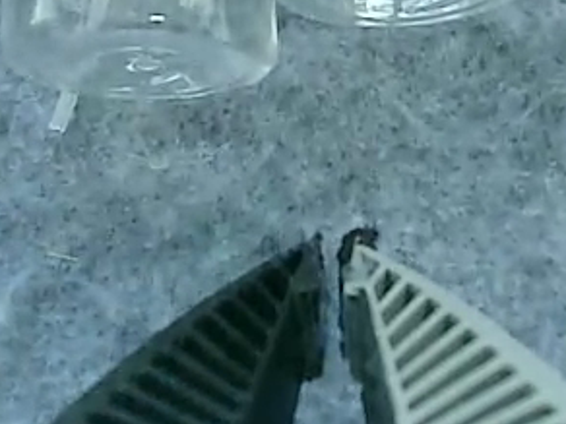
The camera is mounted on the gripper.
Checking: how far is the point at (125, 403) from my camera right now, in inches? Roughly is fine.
about 4 inches
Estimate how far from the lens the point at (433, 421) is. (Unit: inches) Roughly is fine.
about 4 inches
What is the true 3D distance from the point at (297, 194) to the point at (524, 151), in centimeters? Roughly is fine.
about 4 centimeters
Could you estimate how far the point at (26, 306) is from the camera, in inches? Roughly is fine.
about 6 inches
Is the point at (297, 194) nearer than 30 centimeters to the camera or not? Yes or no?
yes
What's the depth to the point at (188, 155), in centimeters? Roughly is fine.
about 16 centimeters
